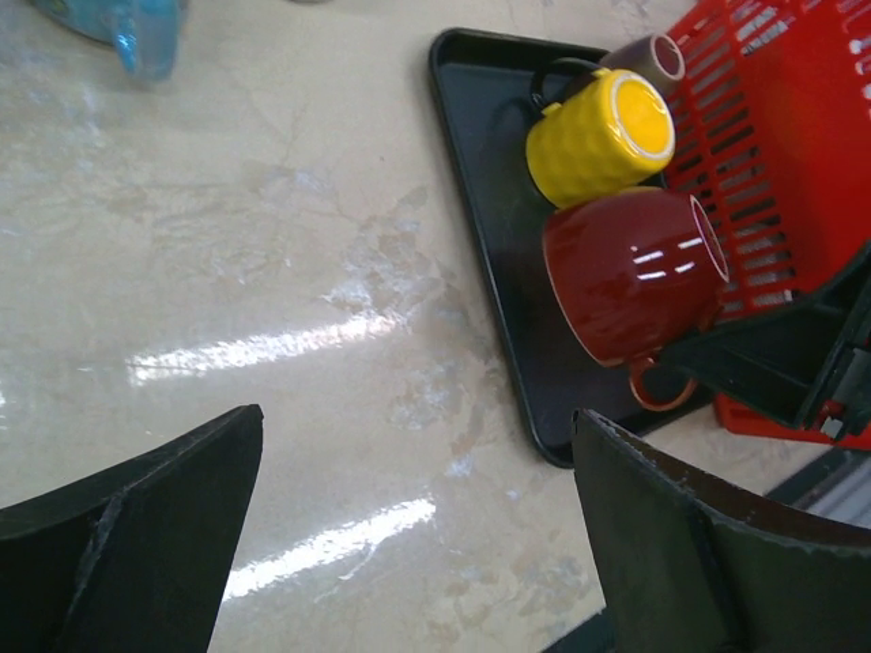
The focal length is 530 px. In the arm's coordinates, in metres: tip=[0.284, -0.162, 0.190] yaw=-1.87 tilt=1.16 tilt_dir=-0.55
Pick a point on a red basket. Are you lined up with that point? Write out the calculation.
Red basket: pixel (776, 110)
Where the gripper would land, going straight down: (267, 443)
Error right in the image: about 0.339 m
Error up in the image: about 0.257 m
Image right, in the arm's axes = (cos(yaw), sin(yaw)) = (cos(-1.87), sin(-1.87)) = (-0.295, -0.956)
Image up, in the arm's axes = (-sin(yaw), cos(yaw)) = (0.956, -0.295)
Move = error right * image right + error up * image up = 0.339 * (-0.295, -0.956) + 0.257 * (0.956, -0.295) = (0.146, -0.400) m
New position = tip + move = (0.284, -0.162) + (0.146, -0.400) = (0.430, -0.562) m
Distance to move = sqrt(0.146^2 + (-0.400)^2) = 0.426 m
Lined up (within 0.02 m)? 0.426 >= 0.02, so no
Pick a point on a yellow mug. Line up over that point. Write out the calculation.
Yellow mug: pixel (602, 129)
Where the gripper would land, going straight down: (267, 443)
Error right in the image: about 0.199 m
Error up in the image: about 0.223 m
Image right, in the arm's axes = (cos(yaw), sin(yaw)) = (cos(-1.87), sin(-1.87)) = (-0.295, -0.956)
Image up, in the arm's axes = (-sin(yaw), cos(yaw)) = (0.956, -0.295)
Move = error right * image right + error up * image up = 0.199 * (-0.295, -0.956) + 0.223 * (0.956, -0.295) = (0.154, -0.256) m
New position = tip + move = (0.284, -0.162) + (0.154, -0.256) = (0.438, -0.418) m
Distance to move = sqrt(0.154^2 + (-0.256)^2) = 0.299 m
Lined up to begin with (within 0.02 m)? 0.299 >= 0.02, so no
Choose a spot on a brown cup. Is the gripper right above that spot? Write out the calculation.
Brown cup: pixel (652, 57)
Where the gripper would land, going straight down: (267, 443)
Error right in the image: about 0.252 m
Error up in the image: about 0.301 m
Image right, in the arm's axes = (cos(yaw), sin(yaw)) = (cos(-1.87), sin(-1.87)) = (-0.295, -0.956)
Image up, in the arm's axes = (-sin(yaw), cos(yaw)) = (0.956, -0.295)
Move = error right * image right + error up * image up = 0.252 * (-0.295, -0.956) + 0.301 * (0.956, -0.295) = (0.213, -0.330) m
New position = tip + move = (0.284, -0.162) + (0.213, -0.330) = (0.497, -0.492) m
Distance to move = sqrt(0.213^2 + (-0.330)^2) = 0.393 m
Lined up (within 0.02 m)? 0.393 >= 0.02, so no
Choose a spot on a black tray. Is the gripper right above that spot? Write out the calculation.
Black tray: pixel (477, 123)
Where the gripper would land, going straight down: (267, 443)
Error right in the image: about 0.141 m
Error up in the image: about 0.254 m
Image right, in the arm's axes = (cos(yaw), sin(yaw)) = (cos(-1.87), sin(-1.87)) = (-0.295, -0.956)
Image up, in the arm's axes = (-sin(yaw), cos(yaw)) = (0.956, -0.295)
Move = error right * image right + error up * image up = 0.141 * (-0.295, -0.956) + 0.254 * (0.956, -0.295) = (0.201, -0.210) m
New position = tip + move = (0.284, -0.162) + (0.201, -0.210) = (0.485, -0.372) m
Distance to move = sqrt(0.201^2 + (-0.210)^2) = 0.291 m
Lined up (within 0.02 m)? 0.291 >= 0.02, so no
